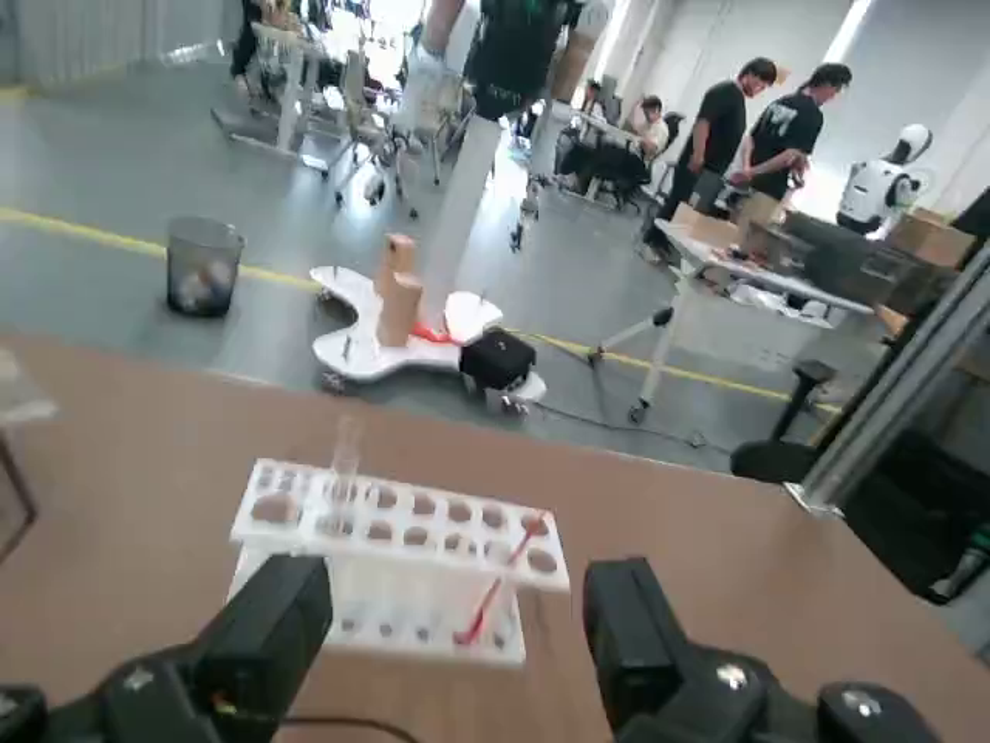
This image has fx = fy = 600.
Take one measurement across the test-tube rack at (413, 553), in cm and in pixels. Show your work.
Actual span ≈ 12.0 cm
Edge pixels: (384, 651), (413, 485)
Apparent span = √((413 − 384)² + (651 − 485)²) = 169 px
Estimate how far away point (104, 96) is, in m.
4.004
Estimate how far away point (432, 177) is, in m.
5.185
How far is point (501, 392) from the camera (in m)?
2.223
